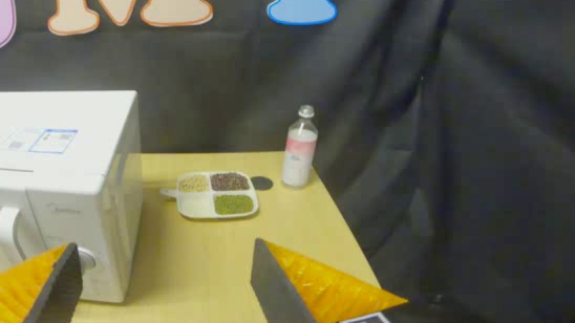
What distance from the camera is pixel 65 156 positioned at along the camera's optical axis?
29.8 cm

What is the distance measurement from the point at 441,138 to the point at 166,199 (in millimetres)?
665

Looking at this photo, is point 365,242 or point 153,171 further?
point 365,242

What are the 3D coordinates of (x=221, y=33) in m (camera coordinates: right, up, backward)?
(-0.124, 0.300, -0.637)

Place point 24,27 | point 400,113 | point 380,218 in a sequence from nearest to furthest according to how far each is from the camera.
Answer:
point 24,27
point 400,113
point 380,218

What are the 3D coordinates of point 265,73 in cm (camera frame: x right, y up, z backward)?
(-4.2, 21.6, -71.4)

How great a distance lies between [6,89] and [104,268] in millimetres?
605

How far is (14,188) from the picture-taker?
9.49 inches

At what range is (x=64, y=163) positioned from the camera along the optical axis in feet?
0.94

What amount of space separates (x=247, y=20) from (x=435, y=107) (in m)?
0.52

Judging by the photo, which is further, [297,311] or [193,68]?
[193,68]

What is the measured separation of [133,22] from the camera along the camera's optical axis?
57.2 centimetres

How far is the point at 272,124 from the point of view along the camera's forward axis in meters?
0.79

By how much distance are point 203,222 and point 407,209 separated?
0.61 m

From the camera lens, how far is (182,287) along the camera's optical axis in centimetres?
44.4

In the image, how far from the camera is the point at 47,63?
0.56 metres

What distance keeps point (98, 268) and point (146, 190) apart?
326 millimetres

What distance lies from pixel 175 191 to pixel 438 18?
0.74 meters

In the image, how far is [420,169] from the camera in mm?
876

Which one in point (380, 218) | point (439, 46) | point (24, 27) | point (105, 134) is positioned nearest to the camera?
point (105, 134)

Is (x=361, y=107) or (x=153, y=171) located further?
(x=361, y=107)

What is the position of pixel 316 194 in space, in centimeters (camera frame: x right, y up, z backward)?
(6.3, -7.7, -69.7)

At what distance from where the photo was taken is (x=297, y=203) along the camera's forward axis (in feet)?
2.18
